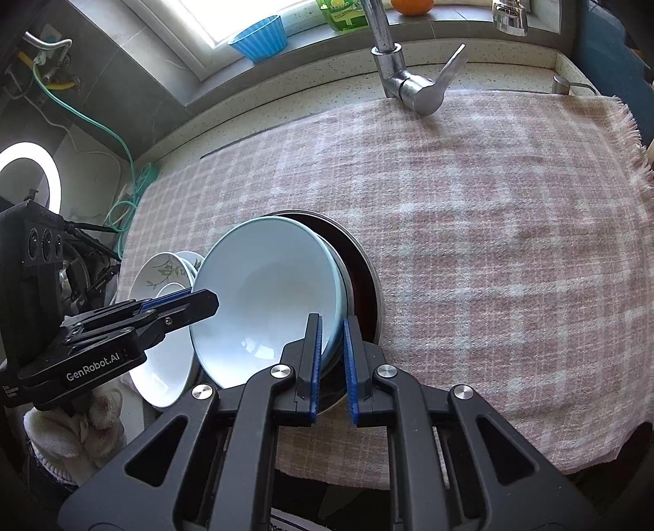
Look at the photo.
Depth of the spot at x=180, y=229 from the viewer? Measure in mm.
341 mm from the camera.
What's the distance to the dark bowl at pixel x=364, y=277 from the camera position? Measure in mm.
Somewhere near 142 mm.
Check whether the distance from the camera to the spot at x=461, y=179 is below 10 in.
Yep
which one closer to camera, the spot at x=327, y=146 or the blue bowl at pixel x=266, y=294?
Pretty sure it's the blue bowl at pixel x=266, y=294.
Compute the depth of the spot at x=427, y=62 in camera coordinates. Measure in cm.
Estimated at 31.0 cm.
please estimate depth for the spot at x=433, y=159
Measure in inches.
8.8 in.
